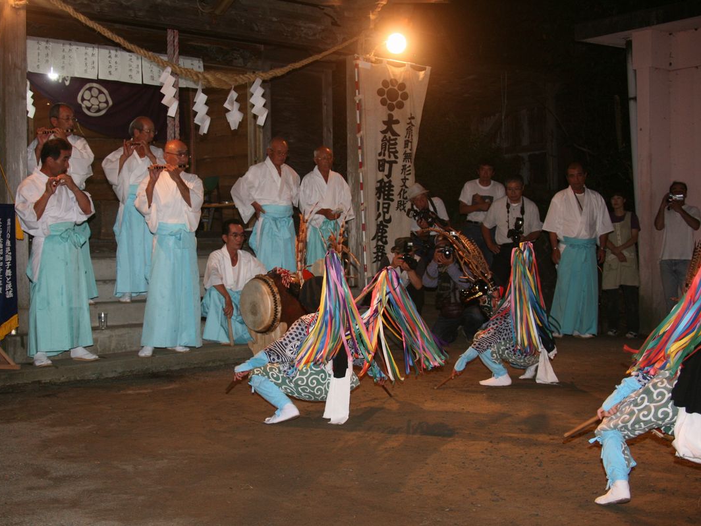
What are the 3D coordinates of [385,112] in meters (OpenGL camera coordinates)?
(0.45, 1.94, -9.88)

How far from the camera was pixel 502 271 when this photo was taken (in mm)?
9280

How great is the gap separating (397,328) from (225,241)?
9.55ft

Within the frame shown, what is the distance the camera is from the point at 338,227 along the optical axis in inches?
381

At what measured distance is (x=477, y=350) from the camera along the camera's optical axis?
661 cm

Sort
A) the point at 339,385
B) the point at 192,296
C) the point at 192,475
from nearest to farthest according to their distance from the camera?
the point at 192,475 < the point at 339,385 < the point at 192,296

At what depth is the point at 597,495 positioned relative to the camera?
13.6 ft

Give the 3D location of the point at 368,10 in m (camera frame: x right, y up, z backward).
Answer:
(0.24, 3.28, -9.97)

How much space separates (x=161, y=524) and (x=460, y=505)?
151 cm

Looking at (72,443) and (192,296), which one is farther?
(192,296)

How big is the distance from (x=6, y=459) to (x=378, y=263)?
19.2ft

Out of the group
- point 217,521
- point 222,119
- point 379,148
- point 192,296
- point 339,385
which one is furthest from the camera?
point 222,119

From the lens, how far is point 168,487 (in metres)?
4.25

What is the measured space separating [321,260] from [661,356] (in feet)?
9.51

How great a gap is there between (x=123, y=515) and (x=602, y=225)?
24.7 feet

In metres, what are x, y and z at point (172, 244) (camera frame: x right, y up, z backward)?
(-1.86, 0.19, -7.99)

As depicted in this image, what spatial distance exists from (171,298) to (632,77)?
21.9ft

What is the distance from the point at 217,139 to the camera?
44.3 ft

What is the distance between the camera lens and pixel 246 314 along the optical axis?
6.47m

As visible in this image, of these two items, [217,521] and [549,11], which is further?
[549,11]

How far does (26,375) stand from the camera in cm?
711

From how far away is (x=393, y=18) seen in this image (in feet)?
33.1

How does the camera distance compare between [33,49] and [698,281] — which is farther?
[33,49]
